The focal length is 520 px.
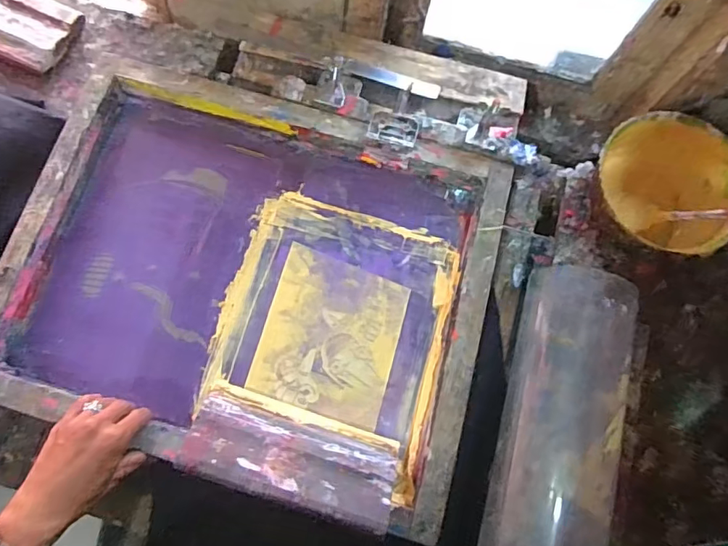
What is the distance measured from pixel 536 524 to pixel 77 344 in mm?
531

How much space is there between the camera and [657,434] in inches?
23.74

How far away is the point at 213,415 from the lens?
1.746 feet

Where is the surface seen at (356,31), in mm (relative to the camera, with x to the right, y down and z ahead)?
(-14, -333, 737)

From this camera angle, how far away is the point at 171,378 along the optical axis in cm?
57.5

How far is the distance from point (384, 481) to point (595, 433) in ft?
0.765

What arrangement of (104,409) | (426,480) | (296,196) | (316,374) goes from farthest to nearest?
(296,196)
(316,374)
(426,480)
(104,409)

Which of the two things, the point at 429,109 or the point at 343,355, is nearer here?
the point at 343,355

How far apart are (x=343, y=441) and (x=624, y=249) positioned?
1.411 feet

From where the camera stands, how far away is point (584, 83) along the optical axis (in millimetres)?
858

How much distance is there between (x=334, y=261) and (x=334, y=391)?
0.159m

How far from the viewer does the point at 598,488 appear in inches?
21.50

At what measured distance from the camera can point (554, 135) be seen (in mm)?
893

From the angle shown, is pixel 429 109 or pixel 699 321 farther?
pixel 429 109

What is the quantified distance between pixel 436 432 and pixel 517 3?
1594 millimetres

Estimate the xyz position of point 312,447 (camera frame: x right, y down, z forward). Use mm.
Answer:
(-56, 185, 538)

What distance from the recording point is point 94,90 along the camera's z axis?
0.635m

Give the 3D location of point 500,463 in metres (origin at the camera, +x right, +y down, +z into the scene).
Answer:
(0.140, 0.200, 0.552)

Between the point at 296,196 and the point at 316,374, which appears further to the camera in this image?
the point at 296,196

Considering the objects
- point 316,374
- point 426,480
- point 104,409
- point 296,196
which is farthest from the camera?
point 296,196

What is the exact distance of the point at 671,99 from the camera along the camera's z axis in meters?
0.751

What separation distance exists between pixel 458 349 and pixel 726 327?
1.027ft

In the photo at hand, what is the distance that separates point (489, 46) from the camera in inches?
70.24
